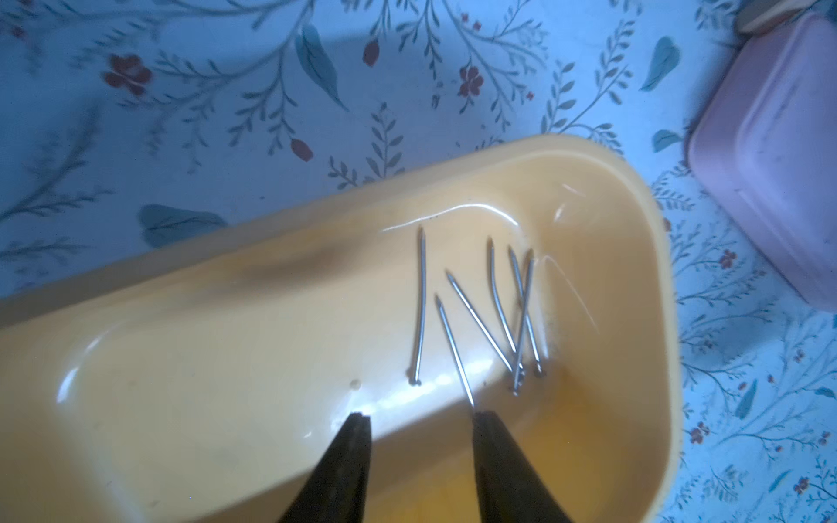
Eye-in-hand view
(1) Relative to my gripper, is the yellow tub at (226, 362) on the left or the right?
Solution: left
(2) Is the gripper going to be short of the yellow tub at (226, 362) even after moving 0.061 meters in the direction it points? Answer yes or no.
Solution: no
